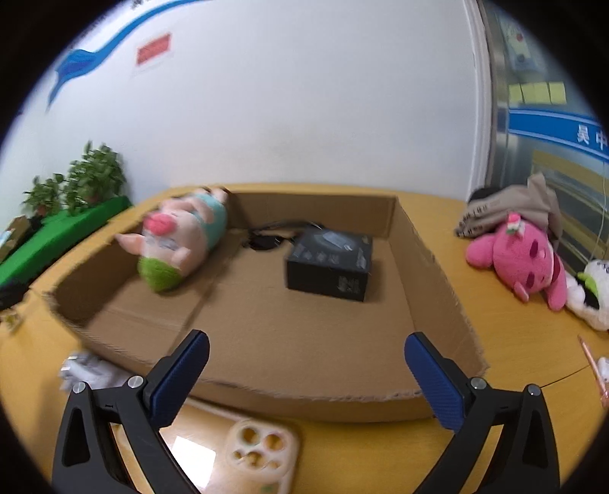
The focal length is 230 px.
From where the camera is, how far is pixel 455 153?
0.70 m

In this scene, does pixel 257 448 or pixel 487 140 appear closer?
pixel 257 448

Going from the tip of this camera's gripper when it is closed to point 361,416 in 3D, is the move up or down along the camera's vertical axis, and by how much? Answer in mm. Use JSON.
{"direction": "down", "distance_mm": 74}

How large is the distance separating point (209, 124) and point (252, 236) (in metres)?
0.69

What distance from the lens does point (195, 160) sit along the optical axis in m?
0.86

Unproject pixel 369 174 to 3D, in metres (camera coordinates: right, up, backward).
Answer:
(0.240, 0.330, -0.816)

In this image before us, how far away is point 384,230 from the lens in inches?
16.63

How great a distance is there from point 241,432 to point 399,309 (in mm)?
221

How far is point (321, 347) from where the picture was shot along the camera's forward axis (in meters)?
0.23

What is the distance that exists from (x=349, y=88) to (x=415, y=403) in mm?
891

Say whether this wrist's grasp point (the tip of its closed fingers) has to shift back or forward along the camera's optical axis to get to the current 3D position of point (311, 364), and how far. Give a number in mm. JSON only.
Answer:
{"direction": "forward", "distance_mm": 77}

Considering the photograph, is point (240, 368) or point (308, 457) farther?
point (240, 368)

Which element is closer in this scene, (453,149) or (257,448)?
(257,448)

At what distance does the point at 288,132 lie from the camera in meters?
0.77

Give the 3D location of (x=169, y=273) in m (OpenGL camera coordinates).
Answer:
(-0.179, -0.014, -0.272)

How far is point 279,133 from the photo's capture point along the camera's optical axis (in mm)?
776

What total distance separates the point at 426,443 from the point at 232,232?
0.45 m

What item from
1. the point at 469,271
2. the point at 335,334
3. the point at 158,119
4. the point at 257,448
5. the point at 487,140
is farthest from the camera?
the point at 158,119

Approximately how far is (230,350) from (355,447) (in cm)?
15.1

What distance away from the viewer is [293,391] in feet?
0.59

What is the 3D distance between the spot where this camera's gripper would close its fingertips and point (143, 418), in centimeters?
9.8

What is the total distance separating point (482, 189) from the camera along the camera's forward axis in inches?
23.23

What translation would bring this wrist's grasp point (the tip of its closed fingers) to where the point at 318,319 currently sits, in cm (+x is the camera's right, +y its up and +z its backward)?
(1.4, -2.7, -13.0)

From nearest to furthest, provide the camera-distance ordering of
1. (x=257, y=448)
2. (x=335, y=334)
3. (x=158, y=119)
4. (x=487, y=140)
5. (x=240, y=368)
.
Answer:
1. (x=257, y=448)
2. (x=240, y=368)
3. (x=335, y=334)
4. (x=487, y=140)
5. (x=158, y=119)

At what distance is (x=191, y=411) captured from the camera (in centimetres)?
16.0

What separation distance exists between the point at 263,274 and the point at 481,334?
313mm

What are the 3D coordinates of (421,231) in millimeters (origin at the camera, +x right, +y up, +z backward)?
(271, 73, -493)
